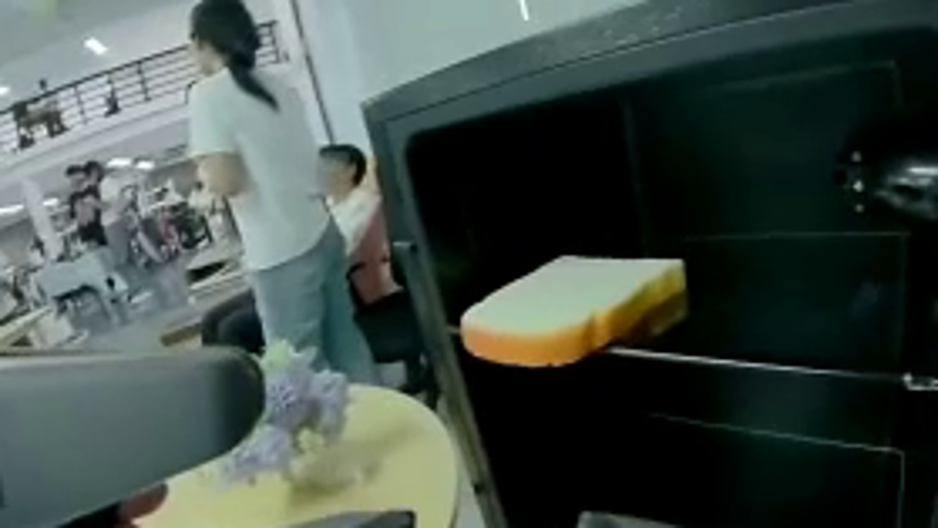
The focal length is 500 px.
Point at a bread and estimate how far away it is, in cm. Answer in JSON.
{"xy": [579, 311], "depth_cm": 29.0}
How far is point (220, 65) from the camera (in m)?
1.21
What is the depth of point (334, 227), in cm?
149.3
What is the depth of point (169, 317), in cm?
381.8
